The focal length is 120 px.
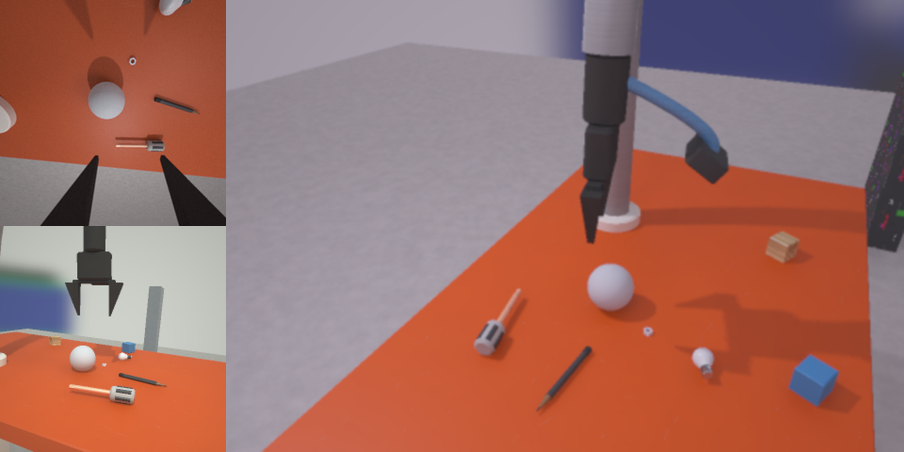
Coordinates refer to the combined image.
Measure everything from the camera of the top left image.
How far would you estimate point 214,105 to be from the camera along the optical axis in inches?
9.80

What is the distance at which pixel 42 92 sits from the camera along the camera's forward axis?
234 mm

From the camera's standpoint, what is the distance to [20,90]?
0.764 feet

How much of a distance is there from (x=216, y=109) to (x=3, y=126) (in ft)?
1.443

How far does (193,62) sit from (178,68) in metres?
0.025

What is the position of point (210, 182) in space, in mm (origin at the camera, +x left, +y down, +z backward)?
(-1627, 1146, -1871)

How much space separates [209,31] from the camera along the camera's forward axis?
0.186 m

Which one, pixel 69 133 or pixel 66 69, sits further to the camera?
pixel 69 133

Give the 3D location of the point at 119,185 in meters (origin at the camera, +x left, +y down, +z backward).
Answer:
(-0.101, 1.170, -1.880)

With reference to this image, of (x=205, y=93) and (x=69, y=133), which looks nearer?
(x=205, y=93)

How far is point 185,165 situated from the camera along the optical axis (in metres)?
0.353

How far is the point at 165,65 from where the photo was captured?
20.9cm

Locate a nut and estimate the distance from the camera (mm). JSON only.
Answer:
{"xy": [134, 62], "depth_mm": 203}

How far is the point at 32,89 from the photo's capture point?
23.2 cm

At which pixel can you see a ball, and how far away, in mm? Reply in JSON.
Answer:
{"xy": [106, 100], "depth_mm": 178}

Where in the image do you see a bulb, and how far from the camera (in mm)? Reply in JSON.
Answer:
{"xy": [174, 1], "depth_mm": 152}

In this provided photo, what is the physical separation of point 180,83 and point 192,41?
0.064m

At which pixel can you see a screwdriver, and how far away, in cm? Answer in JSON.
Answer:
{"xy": [149, 145], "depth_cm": 27.8}

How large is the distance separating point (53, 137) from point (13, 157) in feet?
0.461

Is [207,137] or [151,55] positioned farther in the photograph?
[207,137]

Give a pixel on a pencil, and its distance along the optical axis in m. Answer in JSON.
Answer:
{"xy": [175, 105], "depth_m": 0.238}

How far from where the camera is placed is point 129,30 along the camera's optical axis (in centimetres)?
18.6
